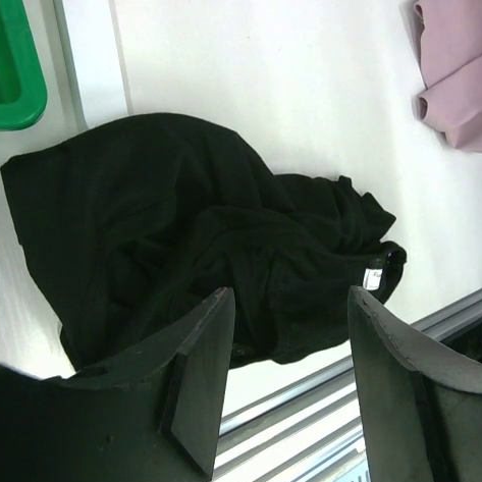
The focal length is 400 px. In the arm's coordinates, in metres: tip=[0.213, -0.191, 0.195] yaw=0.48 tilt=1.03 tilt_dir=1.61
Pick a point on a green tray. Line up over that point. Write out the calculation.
Green tray: at (0, 82)
Where the gripper would land: (179, 279)
Gap right in the image ~ -0.095 m
Gap up in the image ~ 0.118 m
Image right, in the arm's axes = (cos(yaw), sin(yaw)) = (cos(0.48), sin(0.48)) = (0.887, 0.462)
Image up, in the arm's axes = (-sin(yaw), cos(yaw)) = (-0.462, 0.887)
Move = gap right * image right + gap up * image up = -0.095 * (0.887, 0.462) + 0.118 * (-0.462, 0.887) = (-0.139, 0.061) m
Goal = tip + move = (0.213, -0.191) + (-0.139, 0.061) = (0.074, -0.130) m
Distance to move = sqrt((-0.139)**2 + 0.061**2) = 0.152 m
Lined up before moving (within 0.02 m)? 0.152 >= 0.02, so no
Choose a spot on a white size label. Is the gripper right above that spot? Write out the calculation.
White size label: at (374, 275)
Where the gripper would land: (179, 279)
Gap right in the image ~ 0.167 m
Gap up in the image ~ -0.002 m
Image right, in the arm's axes = (cos(yaw), sin(yaw)) = (cos(0.48), sin(0.48)) = (0.887, 0.462)
Image up, in the arm's axes = (-sin(yaw), cos(yaw)) = (-0.462, 0.887)
Move = gap right * image right + gap up * image up = 0.167 * (0.887, 0.462) + (-0.002) * (-0.462, 0.887) = (0.149, 0.075) m
Goal = tip + move = (0.213, -0.191) + (0.149, 0.075) = (0.362, -0.116) m
Distance to move = sqrt(0.149**2 + 0.075**2) = 0.167 m
Lined up (within 0.02 m)? 0.167 >= 0.02, so no
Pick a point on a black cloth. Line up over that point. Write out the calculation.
Black cloth: at (154, 211)
Where the gripper would land: (179, 279)
Gap right in the image ~ -0.015 m
Gap up in the image ~ 0.043 m
Image right, in the arm's axes = (cos(yaw), sin(yaw)) = (cos(0.48), sin(0.48)) = (0.887, 0.462)
Image up, in the arm's axes = (-sin(yaw), cos(yaw)) = (-0.462, 0.887)
Move = gap right * image right + gap up * image up = -0.015 * (0.887, 0.462) + 0.043 * (-0.462, 0.887) = (-0.033, 0.031) m
Goal = tip + move = (0.213, -0.191) + (-0.033, 0.031) = (0.180, -0.160) m
Distance to move = sqrt((-0.033)**2 + 0.031**2) = 0.045 m
Lined up before moving (within 0.02 m)? 0.045 >= 0.02, so no
